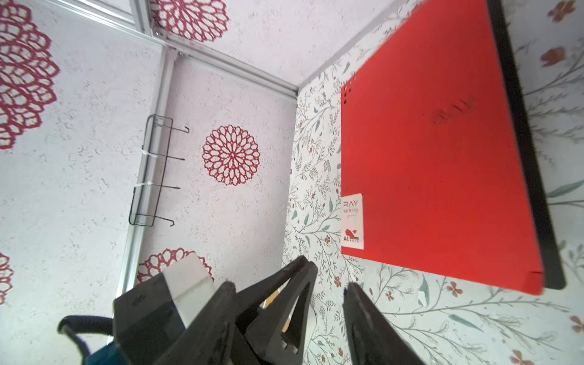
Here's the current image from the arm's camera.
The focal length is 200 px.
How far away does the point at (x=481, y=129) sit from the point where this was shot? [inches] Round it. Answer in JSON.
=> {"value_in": 8}
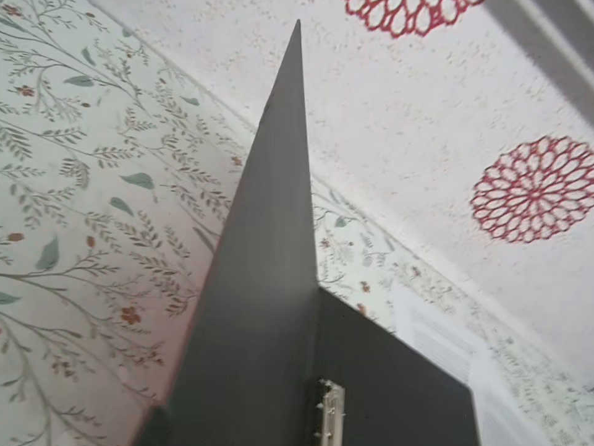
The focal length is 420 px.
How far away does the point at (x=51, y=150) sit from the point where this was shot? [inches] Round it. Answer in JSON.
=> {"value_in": 13}
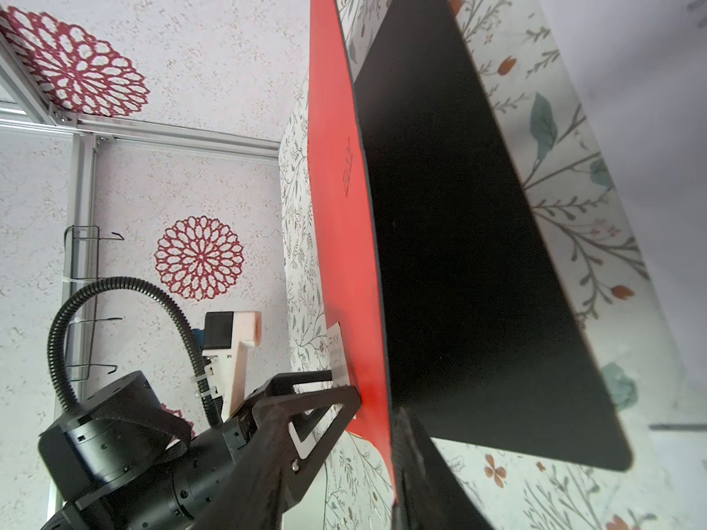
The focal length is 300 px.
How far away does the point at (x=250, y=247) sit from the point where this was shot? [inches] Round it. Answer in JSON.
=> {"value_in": 26}
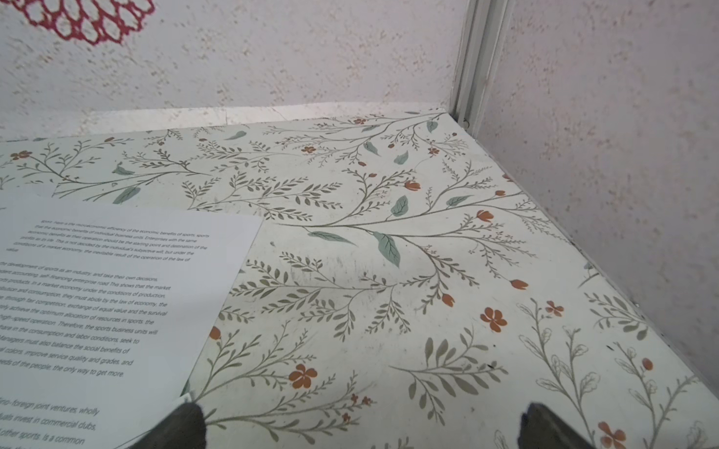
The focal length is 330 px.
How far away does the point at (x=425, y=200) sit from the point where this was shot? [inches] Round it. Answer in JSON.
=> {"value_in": 12}
